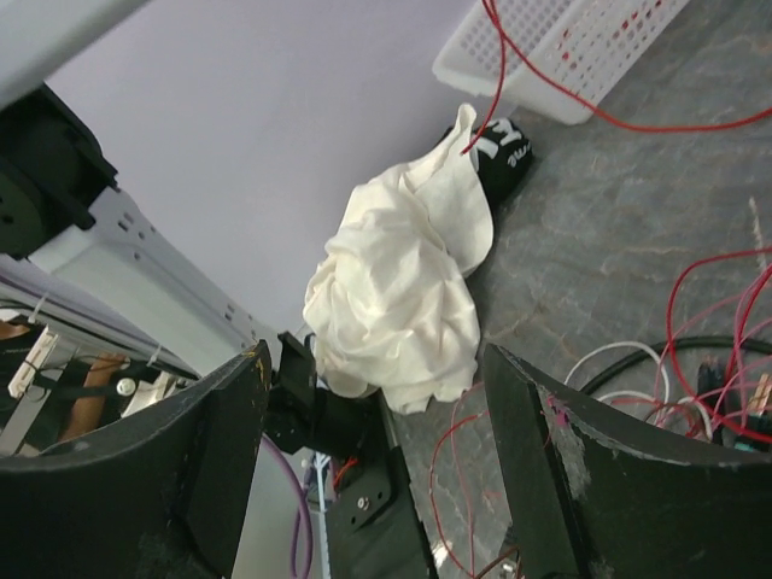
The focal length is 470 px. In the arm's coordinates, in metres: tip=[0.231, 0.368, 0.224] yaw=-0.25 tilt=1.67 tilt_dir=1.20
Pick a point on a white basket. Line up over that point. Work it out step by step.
White basket: pixel (583, 42)
Where the gripper would land: (679, 534)
Error right in the picture ≈ 0.127 m, after correcting for the viewing angle (in raw pixels, the point is left of the landing spot)
Error up in the picture ≈ 0.344 m
Picture right, in the arm's axes = (cos(yaw), sin(yaw)) = (cos(-0.25), sin(-0.25)) = (0.969, -0.247)
Picture up, in the arm's axes = (-sin(yaw), cos(yaw)) = (0.247, 0.969)
Move = error right × picture right + error up × picture up = 0.127 × (0.969, -0.247) + 0.344 × (0.247, 0.969) = (0.208, 0.302) m
Goal = tip + move = (0.231, 0.368) + (0.208, 0.302) = (0.439, 0.670) m
Distance to move = √(0.208² + 0.302²) = 0.367 m
Already lined up (within 0.02 m)? 0.367 ≥ 0.02, so no
